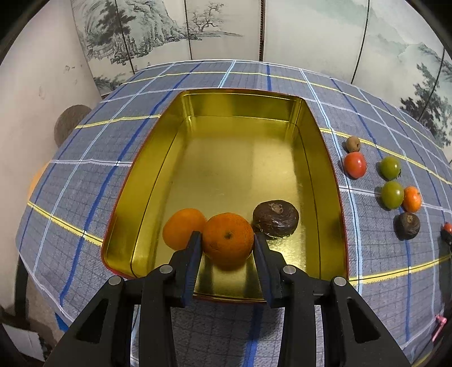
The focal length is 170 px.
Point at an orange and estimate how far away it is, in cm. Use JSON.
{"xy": [227, 240], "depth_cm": 10.8}
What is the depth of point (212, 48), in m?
0.736
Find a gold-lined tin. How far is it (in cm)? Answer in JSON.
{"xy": [232, 110], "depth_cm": 23.6}
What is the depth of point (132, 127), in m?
0.254
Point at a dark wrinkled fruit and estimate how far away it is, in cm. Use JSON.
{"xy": [275, 218], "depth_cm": 13.0}
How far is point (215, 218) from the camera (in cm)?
11.8
